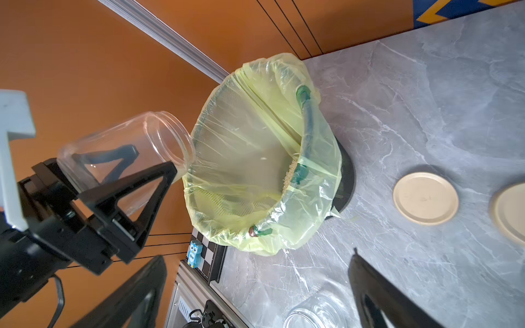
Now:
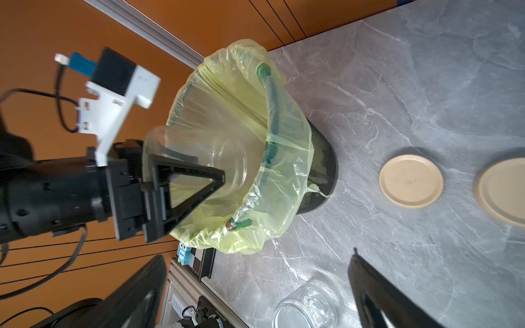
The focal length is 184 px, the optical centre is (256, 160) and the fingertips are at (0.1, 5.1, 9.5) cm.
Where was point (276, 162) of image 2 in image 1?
[304, 184]
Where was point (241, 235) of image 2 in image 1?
[260, 240]
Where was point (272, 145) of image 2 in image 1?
[303, 168]
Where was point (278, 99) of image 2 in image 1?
[313, 123]
